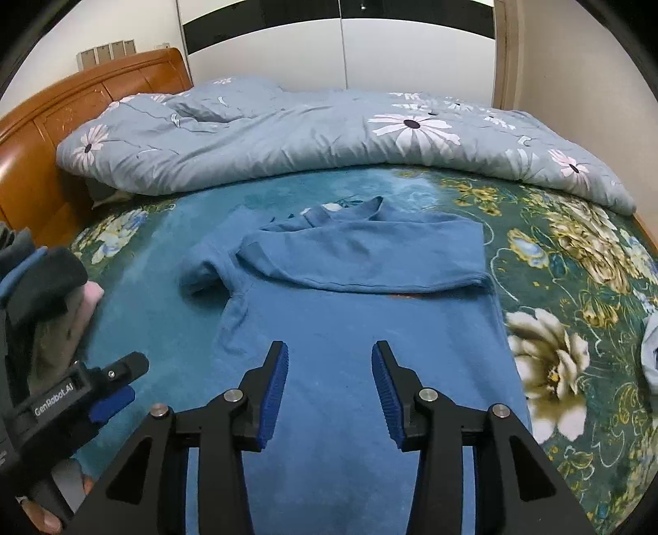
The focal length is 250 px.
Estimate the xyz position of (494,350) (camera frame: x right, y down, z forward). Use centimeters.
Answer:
(16.6, 6.6, 20.9)

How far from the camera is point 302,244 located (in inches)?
12.86

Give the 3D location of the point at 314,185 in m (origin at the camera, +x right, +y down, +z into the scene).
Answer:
(-0.027, -0.186, 0.454)

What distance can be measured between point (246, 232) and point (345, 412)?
12.12 inches

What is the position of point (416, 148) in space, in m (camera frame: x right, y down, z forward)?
(0.176, -0.270, 0.432)

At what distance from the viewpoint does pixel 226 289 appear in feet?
1.013

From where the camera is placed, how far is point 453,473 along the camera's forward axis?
4.5 centimetres

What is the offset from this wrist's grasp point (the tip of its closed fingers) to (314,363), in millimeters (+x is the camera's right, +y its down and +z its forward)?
(-14, 39, 105)

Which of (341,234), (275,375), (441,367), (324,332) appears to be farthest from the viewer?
(341,234)

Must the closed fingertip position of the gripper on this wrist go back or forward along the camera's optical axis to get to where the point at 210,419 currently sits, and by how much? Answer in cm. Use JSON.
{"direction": "back", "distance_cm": 6.5}

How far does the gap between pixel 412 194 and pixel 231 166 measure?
1.248 ft

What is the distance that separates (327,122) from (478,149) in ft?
1.170

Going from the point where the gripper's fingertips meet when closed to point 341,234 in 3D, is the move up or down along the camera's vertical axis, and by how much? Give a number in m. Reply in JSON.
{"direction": "up", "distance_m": 0.101}

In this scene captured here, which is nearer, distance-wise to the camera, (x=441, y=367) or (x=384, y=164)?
(x=441, y=367)

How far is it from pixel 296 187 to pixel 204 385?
0.379m

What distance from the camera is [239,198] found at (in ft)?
1.526

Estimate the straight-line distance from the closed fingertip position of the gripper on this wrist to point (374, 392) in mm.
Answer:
108

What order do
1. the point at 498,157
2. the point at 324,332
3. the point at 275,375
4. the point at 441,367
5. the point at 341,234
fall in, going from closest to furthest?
the point at 275,375
the point at 441,367
the point at 324,332
the point at 341,234
the point at 498,157

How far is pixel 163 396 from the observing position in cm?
21.6

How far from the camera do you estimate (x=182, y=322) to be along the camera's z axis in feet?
0.921

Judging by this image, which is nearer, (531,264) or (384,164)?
(531,264)

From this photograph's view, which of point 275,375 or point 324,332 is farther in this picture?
point 324,332

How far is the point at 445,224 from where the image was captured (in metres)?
0.315

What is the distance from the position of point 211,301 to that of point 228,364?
0.323ft

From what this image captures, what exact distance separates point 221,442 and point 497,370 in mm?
239

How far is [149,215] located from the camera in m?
0.495

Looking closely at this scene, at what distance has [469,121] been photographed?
0.499 m
